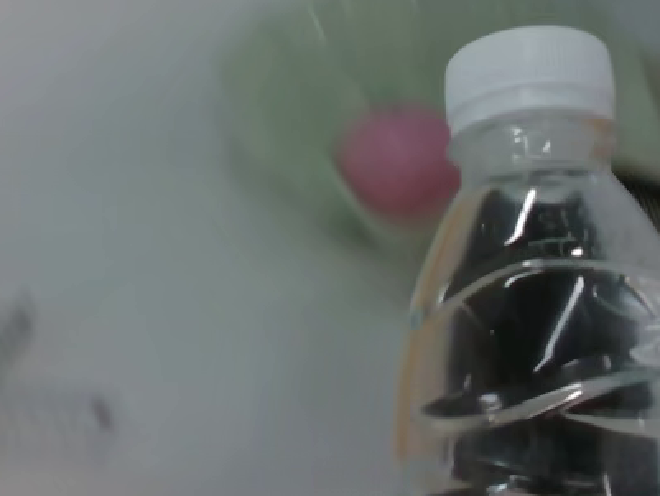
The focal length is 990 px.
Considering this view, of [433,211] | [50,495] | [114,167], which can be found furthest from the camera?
[114,167]

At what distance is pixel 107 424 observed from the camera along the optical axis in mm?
410

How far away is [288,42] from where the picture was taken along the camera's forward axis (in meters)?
0.55

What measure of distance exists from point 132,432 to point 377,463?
0.10 meters

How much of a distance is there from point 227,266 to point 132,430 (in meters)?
0.10

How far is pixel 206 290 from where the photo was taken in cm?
46.9

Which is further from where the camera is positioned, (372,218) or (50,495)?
(372,218)

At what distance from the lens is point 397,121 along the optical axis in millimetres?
470

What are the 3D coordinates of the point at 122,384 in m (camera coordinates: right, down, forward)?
(-0.088, 0.058, 0.425)

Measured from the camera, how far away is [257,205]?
51.7cm

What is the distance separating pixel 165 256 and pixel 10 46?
233mm

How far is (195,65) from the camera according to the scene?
62.1 centimetres

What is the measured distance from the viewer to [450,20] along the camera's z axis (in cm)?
57.0

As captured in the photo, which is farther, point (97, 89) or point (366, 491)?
point (97, 89)

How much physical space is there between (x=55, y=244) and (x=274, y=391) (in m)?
0.14

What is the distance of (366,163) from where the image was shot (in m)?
0.46

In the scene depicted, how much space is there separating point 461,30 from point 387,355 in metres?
0.22

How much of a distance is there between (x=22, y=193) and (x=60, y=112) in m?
0.07

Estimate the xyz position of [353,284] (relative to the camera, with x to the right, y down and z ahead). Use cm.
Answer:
(1.1, 1.7, 47.3)

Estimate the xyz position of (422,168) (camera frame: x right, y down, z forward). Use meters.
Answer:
(0.042, -0.036, 0.451)

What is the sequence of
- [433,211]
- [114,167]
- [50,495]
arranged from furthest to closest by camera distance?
[114,167] > [433,211] > [50,495]

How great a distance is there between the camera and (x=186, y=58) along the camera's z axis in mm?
625

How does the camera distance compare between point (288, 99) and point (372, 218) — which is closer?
point (372, 218)
